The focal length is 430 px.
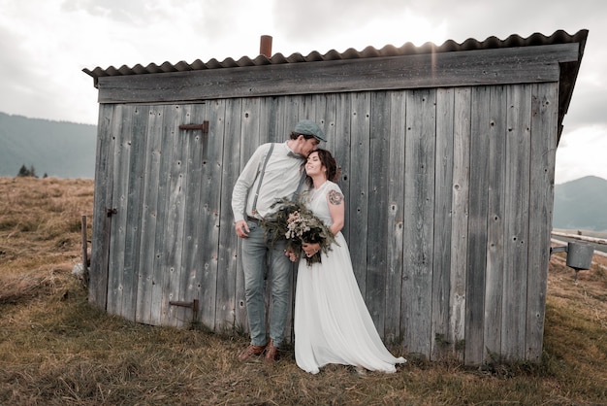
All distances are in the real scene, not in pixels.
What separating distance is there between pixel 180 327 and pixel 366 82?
3.36 metres

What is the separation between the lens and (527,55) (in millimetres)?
3912

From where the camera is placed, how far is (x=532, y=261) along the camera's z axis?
152 inches

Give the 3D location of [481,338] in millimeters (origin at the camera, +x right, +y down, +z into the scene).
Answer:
(1648, 1253, 3984)

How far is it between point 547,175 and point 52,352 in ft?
15.6

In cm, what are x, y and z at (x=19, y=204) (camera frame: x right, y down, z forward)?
(-814, 4, 1234)

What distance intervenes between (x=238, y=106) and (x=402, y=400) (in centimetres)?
334

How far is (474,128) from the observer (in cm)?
405

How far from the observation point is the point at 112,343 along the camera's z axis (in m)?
4.25

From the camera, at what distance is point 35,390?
3.04 meters

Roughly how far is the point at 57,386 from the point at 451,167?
12.2ft

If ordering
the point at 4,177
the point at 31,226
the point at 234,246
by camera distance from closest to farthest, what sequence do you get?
the point at 234,246 → the point at 31,226 → the point at 4,177

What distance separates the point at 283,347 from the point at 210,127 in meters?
2.51

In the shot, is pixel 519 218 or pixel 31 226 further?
pixel 31 226

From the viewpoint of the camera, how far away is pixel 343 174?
4.37 meters

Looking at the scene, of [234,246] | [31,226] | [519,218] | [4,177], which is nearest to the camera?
[519,218]

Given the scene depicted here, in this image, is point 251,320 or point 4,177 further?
point 4,177

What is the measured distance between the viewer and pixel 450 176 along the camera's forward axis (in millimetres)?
4082

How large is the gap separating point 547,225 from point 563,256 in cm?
925

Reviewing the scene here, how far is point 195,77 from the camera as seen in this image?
4.95 meters

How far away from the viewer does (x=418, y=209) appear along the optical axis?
4.14 metres

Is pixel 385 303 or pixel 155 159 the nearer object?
pixel 385 303

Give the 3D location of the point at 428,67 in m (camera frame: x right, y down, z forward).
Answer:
(1.20, -1.31, 4.16)
